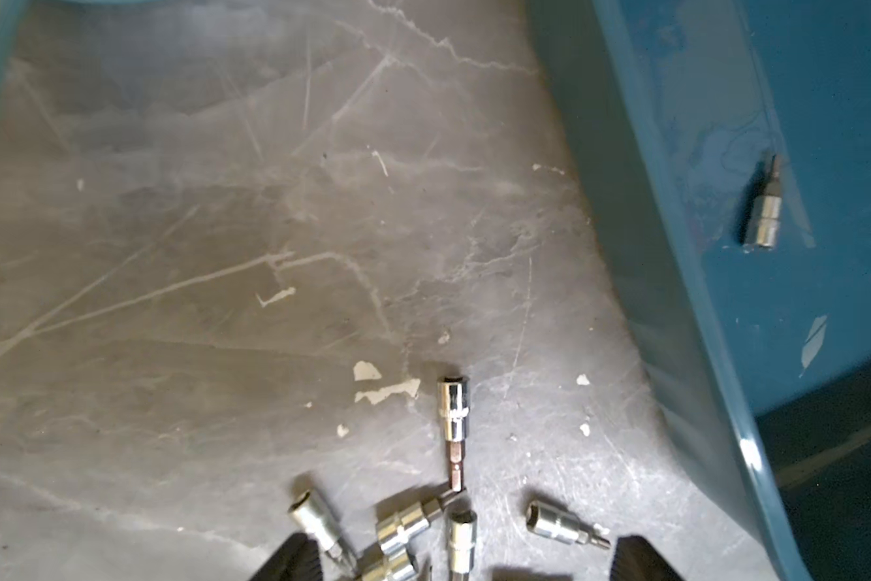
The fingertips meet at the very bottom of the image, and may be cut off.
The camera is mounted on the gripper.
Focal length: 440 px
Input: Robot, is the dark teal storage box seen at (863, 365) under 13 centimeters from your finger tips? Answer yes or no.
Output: no
